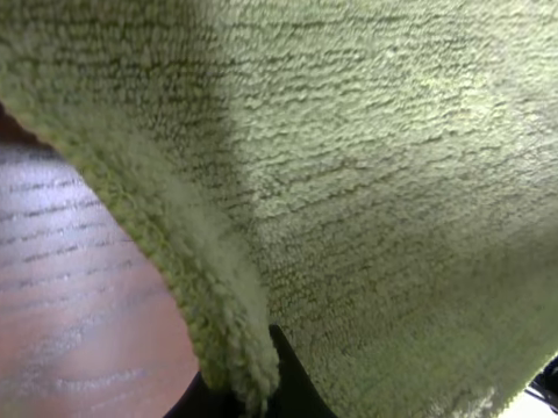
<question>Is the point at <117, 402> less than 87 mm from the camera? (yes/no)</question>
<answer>no</answer>
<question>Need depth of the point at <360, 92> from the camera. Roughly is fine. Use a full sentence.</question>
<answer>The point at <360, 92> lies at roughly 105 mm from the camera.</answer>
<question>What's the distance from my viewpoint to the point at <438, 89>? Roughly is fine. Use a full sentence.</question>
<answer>Along the camera's viewing axis, the point at <438, 89> is 123 mm out.</answer>
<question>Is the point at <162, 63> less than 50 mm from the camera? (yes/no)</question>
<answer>no</answer>
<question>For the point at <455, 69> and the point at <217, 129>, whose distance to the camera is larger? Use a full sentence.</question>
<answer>Of the point at <455, 69> and the point at <217, 129>, the one with the larger depth is the point at <455, 69>.</answer>
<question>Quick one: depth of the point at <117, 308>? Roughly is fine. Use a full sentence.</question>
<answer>The z-distance from the camera to the point at <117, 308> is 118 mm.</answer>
